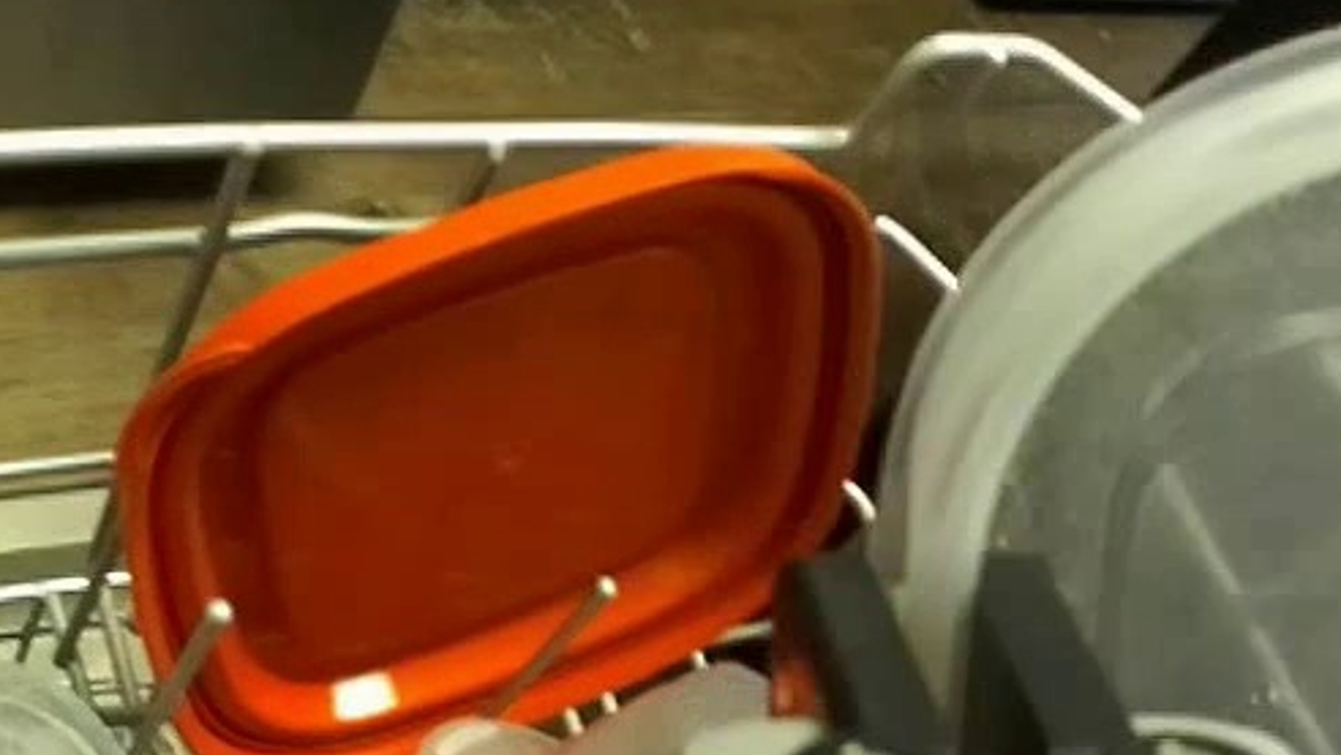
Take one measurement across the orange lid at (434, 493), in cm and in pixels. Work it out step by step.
True size ~ 16.5 cm
Endpoints: (133, 610), (876, 323)
Apparent size = sqrt((876 - 133)**2 + (610 - 323)**2) = 797 px
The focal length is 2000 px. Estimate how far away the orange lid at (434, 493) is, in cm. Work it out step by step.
Distance from the camera = focal length * true size / apparent size = 2000 * 16.5 / 797 = 41.4 cm
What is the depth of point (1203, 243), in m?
0.167
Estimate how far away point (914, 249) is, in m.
0.429
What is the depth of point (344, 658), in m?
0.437
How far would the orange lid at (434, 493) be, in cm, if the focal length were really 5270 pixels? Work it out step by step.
Distance from the camera = focal length * true size / apparent size = 5270 * 16.5 / 797 = 109.1 cm
